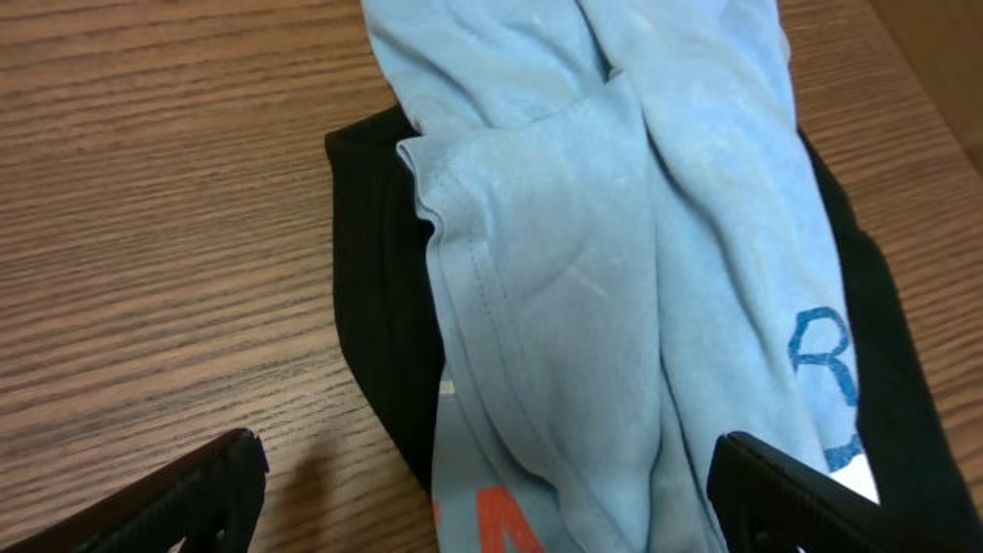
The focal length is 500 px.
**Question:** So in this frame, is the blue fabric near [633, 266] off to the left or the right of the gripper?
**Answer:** right

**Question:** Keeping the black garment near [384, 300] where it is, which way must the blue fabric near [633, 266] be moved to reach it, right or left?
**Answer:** left

